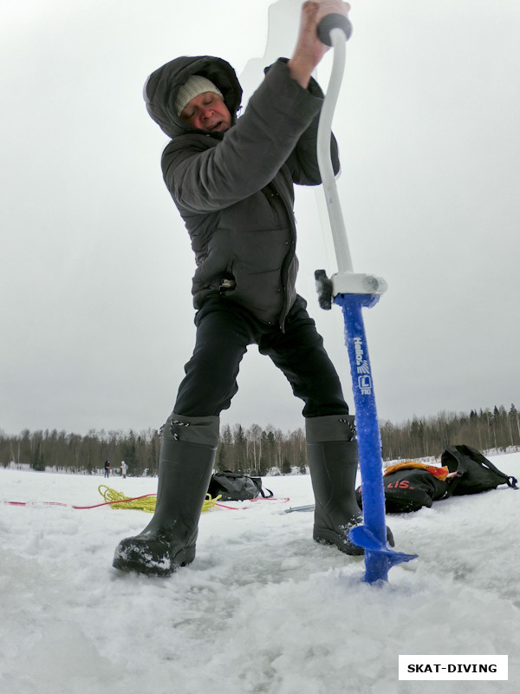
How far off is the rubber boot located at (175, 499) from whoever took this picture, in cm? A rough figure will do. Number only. 147
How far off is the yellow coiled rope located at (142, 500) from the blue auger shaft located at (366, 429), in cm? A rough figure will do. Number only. 229
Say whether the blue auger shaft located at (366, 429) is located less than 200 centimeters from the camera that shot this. Yes.
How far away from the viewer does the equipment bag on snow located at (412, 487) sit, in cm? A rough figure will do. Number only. 241
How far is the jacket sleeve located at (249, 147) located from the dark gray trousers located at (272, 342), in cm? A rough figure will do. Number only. 68
